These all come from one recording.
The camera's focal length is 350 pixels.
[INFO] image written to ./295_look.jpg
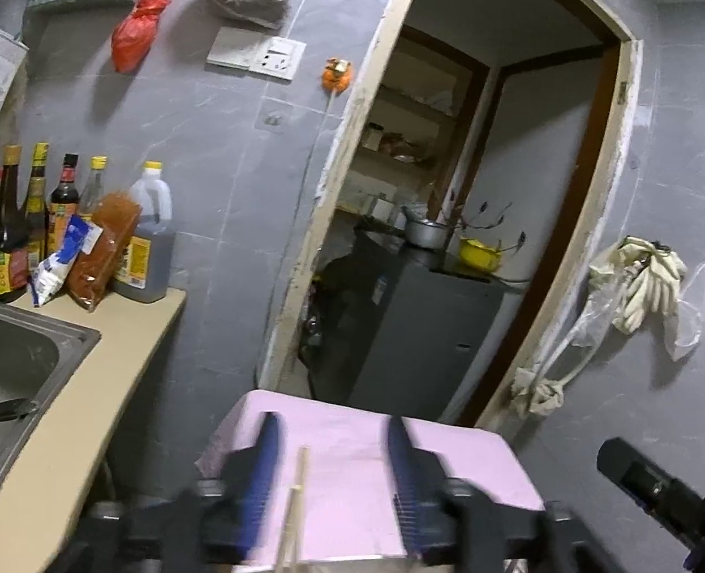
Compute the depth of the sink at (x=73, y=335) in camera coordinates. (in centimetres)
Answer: Depth: 39.4 cm.
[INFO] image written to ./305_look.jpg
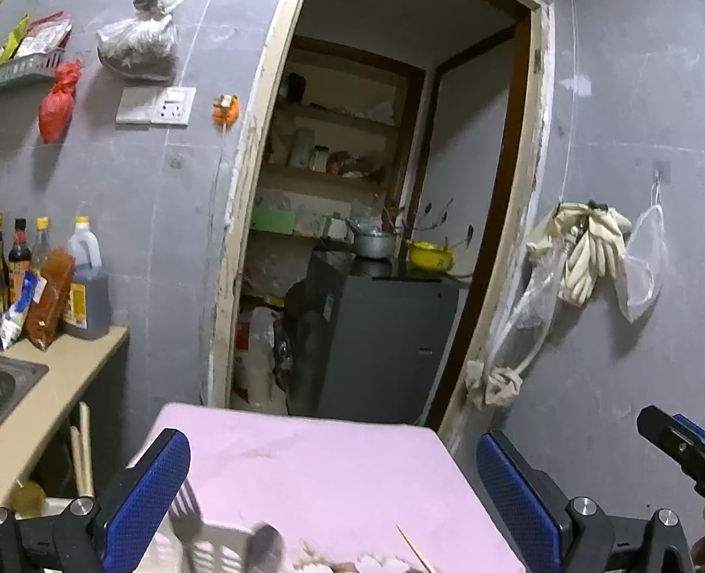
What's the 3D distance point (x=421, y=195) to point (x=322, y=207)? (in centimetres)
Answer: ~60.3 cm
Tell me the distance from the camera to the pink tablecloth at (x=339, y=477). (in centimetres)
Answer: Maybe 41.6 cm.
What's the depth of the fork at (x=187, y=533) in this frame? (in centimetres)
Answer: Maybe 17.3 cm.
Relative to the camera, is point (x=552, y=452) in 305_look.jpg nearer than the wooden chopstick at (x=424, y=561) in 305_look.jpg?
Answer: Nope
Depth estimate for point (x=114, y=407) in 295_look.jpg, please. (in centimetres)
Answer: It's 32.1 cm away.
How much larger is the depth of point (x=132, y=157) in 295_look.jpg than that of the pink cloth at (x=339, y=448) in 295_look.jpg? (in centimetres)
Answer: Roughly 14.9 cm.
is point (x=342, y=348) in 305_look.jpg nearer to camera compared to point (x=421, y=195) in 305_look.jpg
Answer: Yep
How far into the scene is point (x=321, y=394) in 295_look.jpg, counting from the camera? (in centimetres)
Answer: 160.4 cm.
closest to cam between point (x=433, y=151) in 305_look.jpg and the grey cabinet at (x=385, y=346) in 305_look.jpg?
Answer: Closer: the grey cabinet at (x=385, y=346) in 305_look.jpg
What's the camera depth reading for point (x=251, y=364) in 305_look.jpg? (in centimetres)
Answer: Roughly 170.3 cm from the viewpoint.
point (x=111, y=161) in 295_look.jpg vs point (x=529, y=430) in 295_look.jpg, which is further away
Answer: My answer is point (x=529, y=430) in 295_look.jpg.
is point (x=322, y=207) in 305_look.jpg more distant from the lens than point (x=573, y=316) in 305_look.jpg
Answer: Yep
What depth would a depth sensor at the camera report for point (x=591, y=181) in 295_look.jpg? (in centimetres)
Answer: It's about 82.3 cm away.
